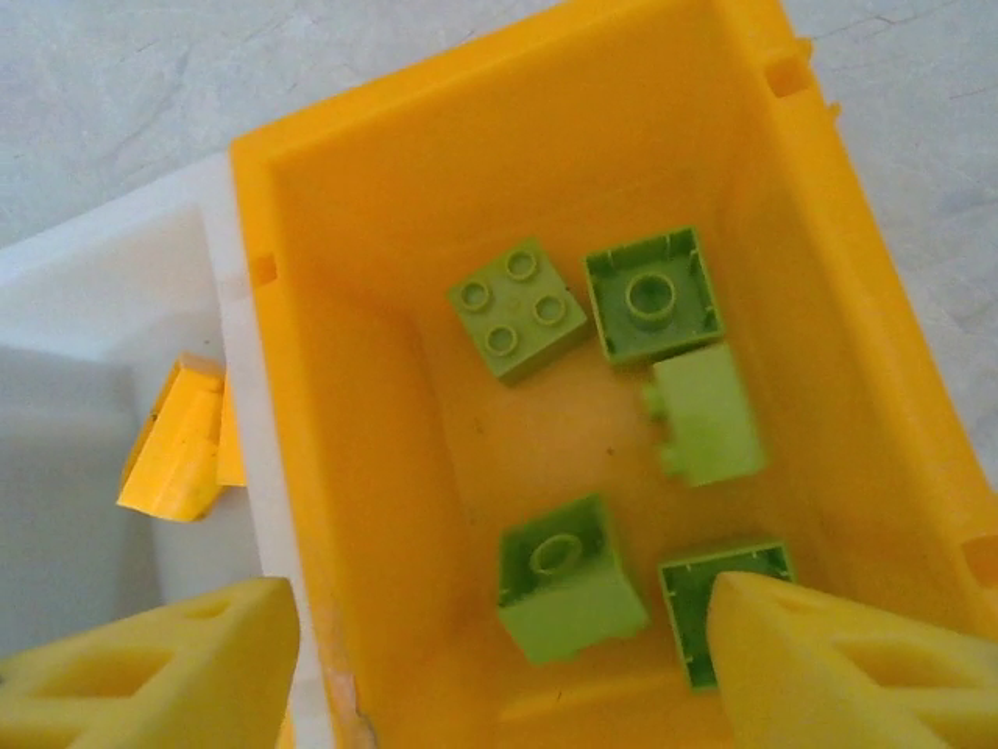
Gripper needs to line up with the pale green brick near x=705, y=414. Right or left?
right

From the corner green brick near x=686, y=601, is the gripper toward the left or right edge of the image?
left

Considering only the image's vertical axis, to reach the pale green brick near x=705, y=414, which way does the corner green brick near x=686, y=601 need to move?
up

